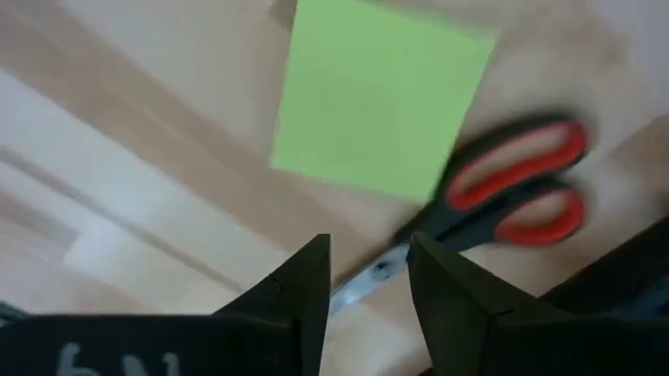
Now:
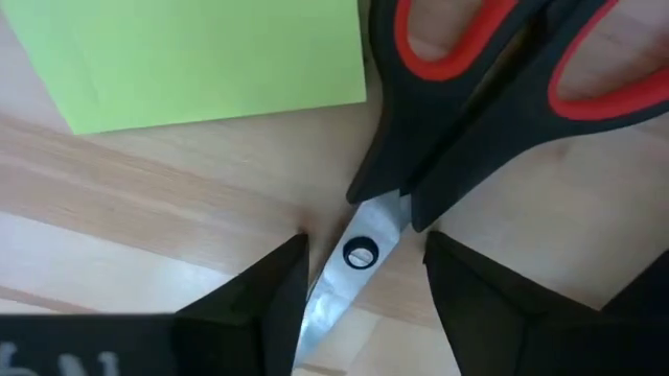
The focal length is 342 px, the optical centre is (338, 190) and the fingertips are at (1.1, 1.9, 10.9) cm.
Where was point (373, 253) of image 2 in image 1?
[387, 273]
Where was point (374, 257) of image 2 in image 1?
[387, 276]
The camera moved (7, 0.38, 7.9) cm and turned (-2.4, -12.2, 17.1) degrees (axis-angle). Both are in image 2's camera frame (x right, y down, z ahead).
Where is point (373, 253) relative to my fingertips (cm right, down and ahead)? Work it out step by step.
In image 1: (387, 273)
Lens distortion: small
Corrected for the turn = (387, 273) rotated by (2.4, 12.2, -17.1) degrees = (485, 233)
Shift in x = 485 - 373 = 112 px
Pixels from centre = 485 - 338 = 147 px
Depth = (focal length × move right - pixels from centre × move ahead) / shift = (342 × 7 - 147 × 7.9) / 112 = (2394 - 1161.3) / 112 = 1232.7 / 112 = 11.0 cm
Right of the camera = (x - centre x) × depth / focal length = (373 - 338) × 11.0 / 342 = 1.1 cm
Down from the camera = (y - centre y) × depth / focal length = (253 - 190) × 11.0 / 342 = 2.0 cm
Offset = (right, down, depth) - fingertips = (1.1, 2.0, 11.0) - (1.1, 1.9, 10.9) = (0.0, 0.1, 0.1) cm
Would the fingertips close on that exact spot? yes
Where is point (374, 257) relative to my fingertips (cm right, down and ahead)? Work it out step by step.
In image 1: (387, 276)
Lens distortion: small
Corrected for the turn = (387, 276) rotated by (2.4, 12.2, -17.1) degrees = (486, 236)
Shift in x = 486 - 374 = 112 px
Pixels from centre = 486 - 338 = 148 px
Depth = (focal length × move right - pixels from centre × move ahead) / shift = (342 × 7 - 148 × 7.9) / 112 = (2394 - 1169.2) / 112 = 1224.8 / 112 = 10.9 cm
Right of the camera = (x - centre x) × depth / focal length = (374 - 338) × 10.9 / 342 = 1.1 cm
Down from the camera = (y - centre y) × depth / focal length = (257 - 190) × 10.9 / 342 = 2.1 cm
Offset = (right, down, depth) - fingertips = (1.1, 2.1, 10.9) - (1.1, 1.9, 10.9) = (0.0, 0.2, 0.0) cm
Would the fingertips close on that exact spot? yes
